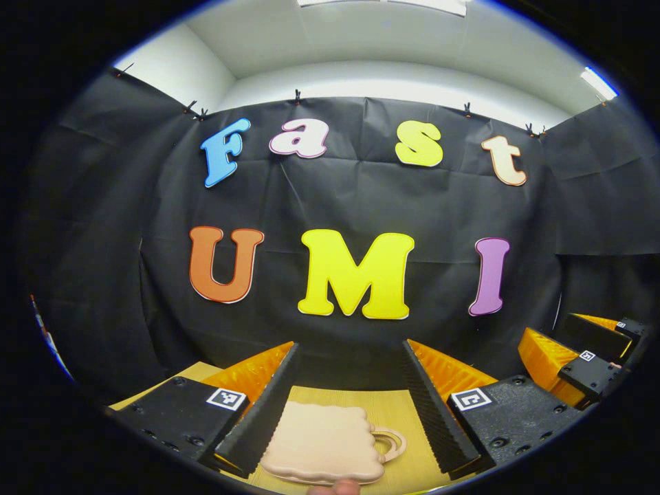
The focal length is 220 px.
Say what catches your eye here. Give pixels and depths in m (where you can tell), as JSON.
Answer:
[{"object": "closed suitcase", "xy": [324, 443]}, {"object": "small square black-and-white marker tag", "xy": [226, 398], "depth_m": 0.058}]

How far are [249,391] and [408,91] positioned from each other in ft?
4.05

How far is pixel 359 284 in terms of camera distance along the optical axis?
628 millimetres

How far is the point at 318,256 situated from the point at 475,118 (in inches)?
40.46

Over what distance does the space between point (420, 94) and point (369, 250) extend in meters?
0.93

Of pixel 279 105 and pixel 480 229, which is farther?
pixel 279 105

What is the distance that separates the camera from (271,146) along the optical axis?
73.0cm

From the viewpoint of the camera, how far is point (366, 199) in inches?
26.33

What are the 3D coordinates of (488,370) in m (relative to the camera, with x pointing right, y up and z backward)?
(0.583, -0.535, -0.545)

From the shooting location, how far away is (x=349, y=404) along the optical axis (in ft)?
1.72

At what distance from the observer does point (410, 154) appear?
2.241 feet

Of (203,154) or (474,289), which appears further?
(203,154)

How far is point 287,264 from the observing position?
664 millimetres

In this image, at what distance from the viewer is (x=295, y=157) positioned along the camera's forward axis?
0.72 m

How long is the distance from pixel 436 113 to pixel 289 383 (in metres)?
1.09

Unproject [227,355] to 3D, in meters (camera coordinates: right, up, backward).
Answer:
(-0.383, -0.429, -0.641)

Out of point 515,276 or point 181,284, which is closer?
point 515,276

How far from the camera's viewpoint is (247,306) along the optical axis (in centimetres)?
65.8
